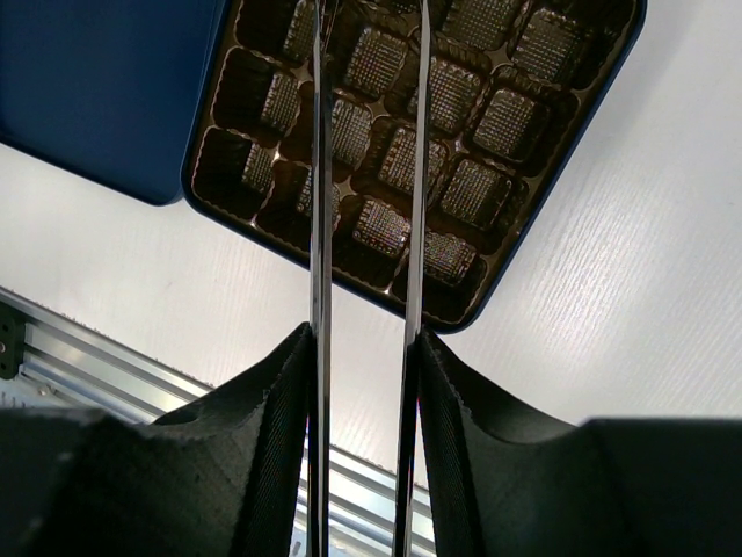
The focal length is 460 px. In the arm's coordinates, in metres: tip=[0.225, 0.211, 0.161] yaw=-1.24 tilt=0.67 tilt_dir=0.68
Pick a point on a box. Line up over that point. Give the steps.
Box: pixel (487, 116)
Where the gripper would land: (427, 251)
Error right in the image ≈ 0.031 m
Error up in the image ≈ 0.079 m
Image right, in the arm's axes = (cos(yaw), sin(yaw)) = (cos(-1.24), sin(-1.24)) = (0.325, -0.946)
Image up, in the arm's axes = (-sin(yaw), cos(yaw)) = (0.946, 0.325)
Move = error right · image right + error up · image up = 0.031 · (0.325, -0.946) + 0.079 · (0.946, 0.325) = (0.085, -0.004) m
Target = tip + move = (0.225, 0.211) + (0.085, -0.004) = (0.310, 0.207) m
Length of the move = √(0.085² + (-0.004)²) = 0.085 m
Lined up to begin with (within 0.02 m)? 0.085 ≥ 0.02, so no
